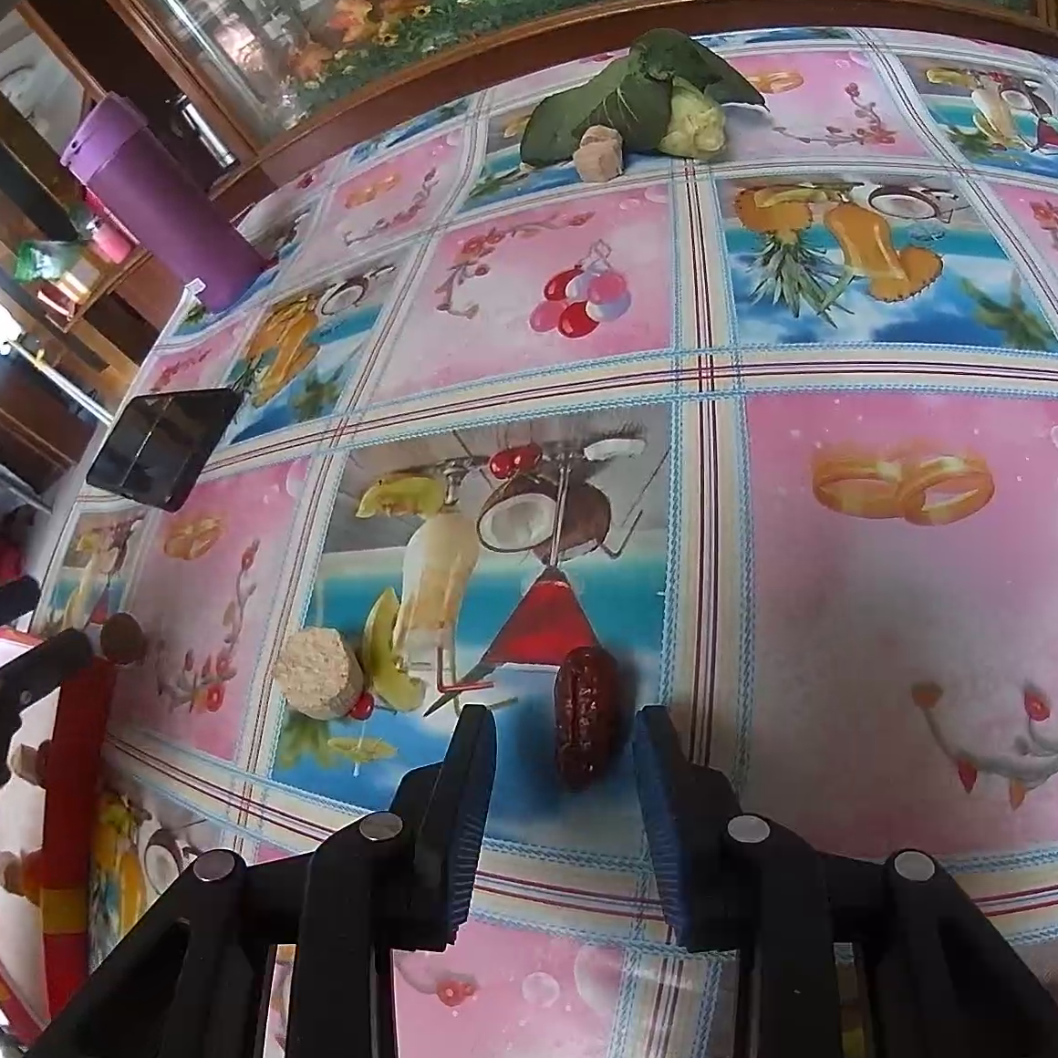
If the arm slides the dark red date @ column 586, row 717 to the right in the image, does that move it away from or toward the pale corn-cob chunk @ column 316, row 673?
away from
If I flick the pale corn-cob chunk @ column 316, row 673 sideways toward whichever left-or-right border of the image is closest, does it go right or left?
left
